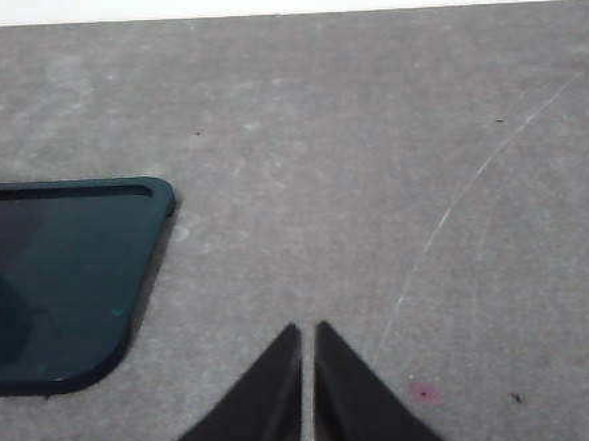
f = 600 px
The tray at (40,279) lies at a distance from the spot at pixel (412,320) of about 7.6 in.
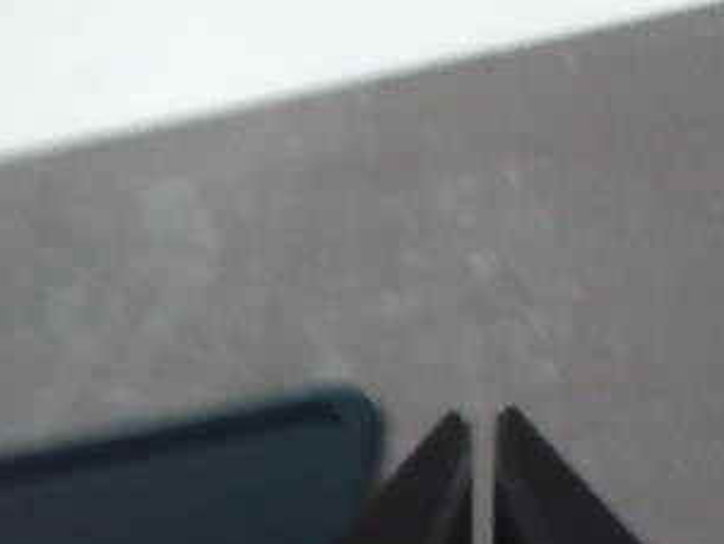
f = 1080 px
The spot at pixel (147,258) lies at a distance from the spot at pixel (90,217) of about 3.6 in.
